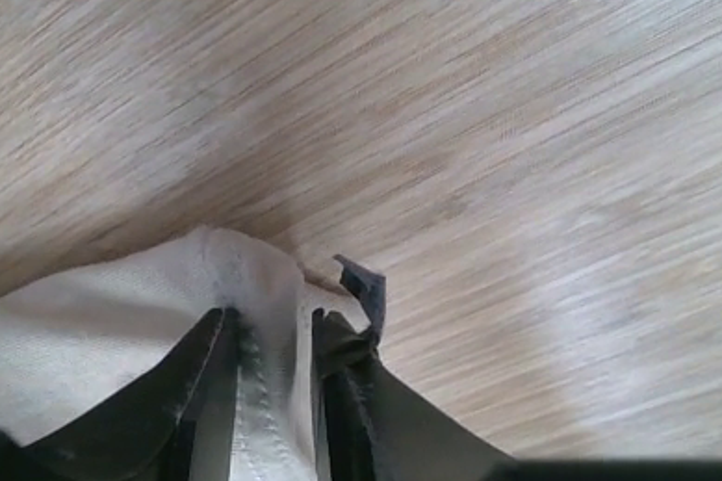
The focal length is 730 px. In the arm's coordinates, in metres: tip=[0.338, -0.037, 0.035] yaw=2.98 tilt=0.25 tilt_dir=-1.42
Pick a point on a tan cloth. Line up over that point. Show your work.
Tan cloth: at (25, 361)
Going straight down, the gripper lands at: (277, 277)
Offset right in the image: about -0.064 m
Offset up in the image: about -0.031 m
Image right, in the arm's axes = (cos(yaw), sin(yaw)) = (cos(2.98), sin(2.98)) = (-0.987, 0.161)
Image up, in the arm's axes = (-sin(yaw), cos(yaw)) = (-0.161, -0.987)
Move = offset right * image right + offset up * image up = -0.064 * (-0.987, 0.161) + (-0.031) * (-0.161, -0.987) = (0.068, 0.020) m
Goal = tip + move = (0.338, -0.037) + (0.068, 0.020) = (0.406, -0.017) m
Length of the move = sqrt(0.068^2 + 0.020^2) = 0.071 m
Lined up before the move (within 0.02 m)? 0.071 >= 0.02, so no
